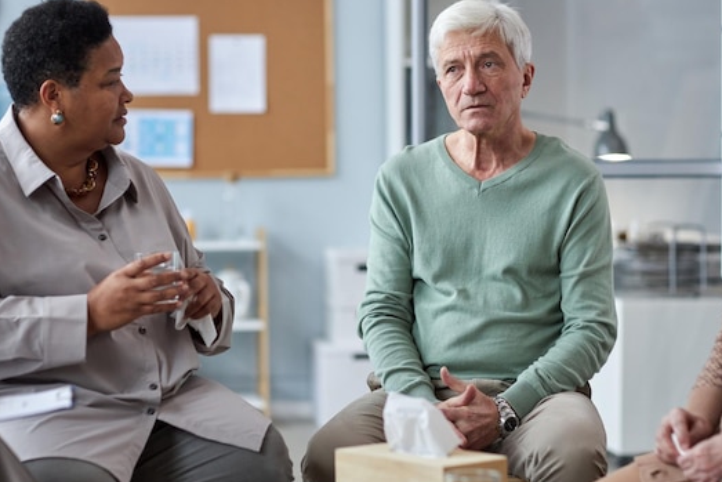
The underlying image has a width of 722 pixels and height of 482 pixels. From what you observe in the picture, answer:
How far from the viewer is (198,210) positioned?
580 cm

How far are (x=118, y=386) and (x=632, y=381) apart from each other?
8.01 ft

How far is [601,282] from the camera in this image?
2.52 meters

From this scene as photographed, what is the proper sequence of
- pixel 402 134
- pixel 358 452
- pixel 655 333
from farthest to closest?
pixel 402 134
pixel 655 333
pixel 358 452

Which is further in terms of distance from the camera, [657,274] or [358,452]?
[657,274]

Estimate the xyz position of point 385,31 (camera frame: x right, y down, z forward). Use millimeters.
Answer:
(111, -934, 5753)

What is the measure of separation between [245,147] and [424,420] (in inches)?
154

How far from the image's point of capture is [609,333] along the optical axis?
2.52 m

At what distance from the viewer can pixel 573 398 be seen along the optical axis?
243cm

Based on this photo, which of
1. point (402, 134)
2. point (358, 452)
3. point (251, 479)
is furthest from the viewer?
point (402, 134)

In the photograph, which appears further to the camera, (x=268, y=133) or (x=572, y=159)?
(x=268, y=133)

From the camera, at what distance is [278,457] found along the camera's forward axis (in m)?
2.42

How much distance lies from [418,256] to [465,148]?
254 mm

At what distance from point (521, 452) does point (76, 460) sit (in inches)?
30.8

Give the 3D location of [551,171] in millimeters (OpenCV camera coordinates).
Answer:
(381, -138, 2580)

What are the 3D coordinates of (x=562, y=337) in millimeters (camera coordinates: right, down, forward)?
(389, 187, 2494)

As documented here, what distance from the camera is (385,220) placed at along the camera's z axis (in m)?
2.65

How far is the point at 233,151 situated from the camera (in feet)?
19.0

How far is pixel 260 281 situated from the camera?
569cm

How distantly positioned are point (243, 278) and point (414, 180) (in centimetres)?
325

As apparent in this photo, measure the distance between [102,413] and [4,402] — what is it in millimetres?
344

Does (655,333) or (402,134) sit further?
(402,134)

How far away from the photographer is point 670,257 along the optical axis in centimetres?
459
